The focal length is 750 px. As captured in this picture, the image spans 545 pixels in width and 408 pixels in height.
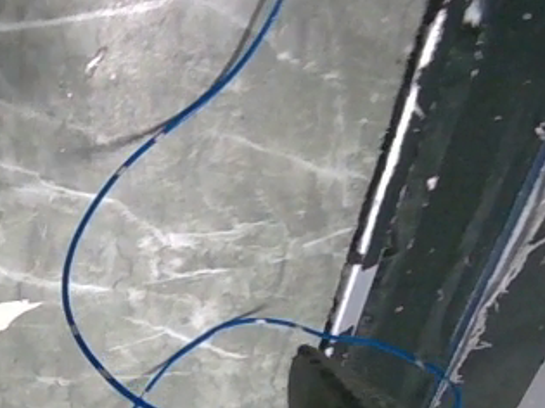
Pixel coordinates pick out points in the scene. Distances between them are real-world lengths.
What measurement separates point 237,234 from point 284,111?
0.130ft

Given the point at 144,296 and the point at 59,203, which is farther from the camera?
the point at 144,296

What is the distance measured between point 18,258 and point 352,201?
0.339ft

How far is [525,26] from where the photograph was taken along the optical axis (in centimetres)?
22.7

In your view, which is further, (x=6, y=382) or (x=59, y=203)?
(x=6, y=382)

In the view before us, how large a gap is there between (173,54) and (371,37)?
2.17 inches

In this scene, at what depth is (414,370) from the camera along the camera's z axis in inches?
12.04

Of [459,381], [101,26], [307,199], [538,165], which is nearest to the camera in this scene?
[101,26]

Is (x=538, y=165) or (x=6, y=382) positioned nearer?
(x=6, y=382)

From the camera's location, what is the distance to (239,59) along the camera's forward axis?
18.8cm

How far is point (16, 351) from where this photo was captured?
0.672ft

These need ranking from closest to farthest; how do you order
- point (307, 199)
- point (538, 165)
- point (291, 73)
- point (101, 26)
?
1. point (101, 26)
2. point (291, 73)
3. point (307, 199)
4. point (538, 165)

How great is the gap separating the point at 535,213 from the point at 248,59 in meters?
0.136

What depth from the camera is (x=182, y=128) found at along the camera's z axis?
0.191m

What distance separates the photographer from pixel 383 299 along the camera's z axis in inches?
10.68

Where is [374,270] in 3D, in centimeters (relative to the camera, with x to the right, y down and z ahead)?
(3.3, 2.3, 26.0)

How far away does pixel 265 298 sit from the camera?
24.3 cm

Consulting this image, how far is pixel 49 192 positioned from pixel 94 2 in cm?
4.8

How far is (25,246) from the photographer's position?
18.7 centimetres

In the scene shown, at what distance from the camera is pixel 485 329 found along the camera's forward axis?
306 mm

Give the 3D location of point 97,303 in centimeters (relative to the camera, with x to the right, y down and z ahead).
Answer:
(-5.1, 2.9, 21.0)

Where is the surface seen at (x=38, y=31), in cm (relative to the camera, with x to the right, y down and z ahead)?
(-5.1, -3.7, 15.9)

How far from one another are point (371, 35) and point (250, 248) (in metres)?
0.069
